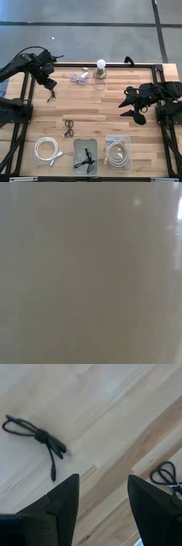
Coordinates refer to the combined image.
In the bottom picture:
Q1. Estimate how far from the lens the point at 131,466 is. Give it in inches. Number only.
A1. 12.0

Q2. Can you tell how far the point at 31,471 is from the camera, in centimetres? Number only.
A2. 25.2

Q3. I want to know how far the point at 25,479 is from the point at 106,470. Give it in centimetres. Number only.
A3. 13.7

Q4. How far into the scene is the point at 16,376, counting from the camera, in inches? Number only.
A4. 8.5

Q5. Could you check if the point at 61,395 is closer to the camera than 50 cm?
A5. Yes.

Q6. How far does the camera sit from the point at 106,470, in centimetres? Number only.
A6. 29.2

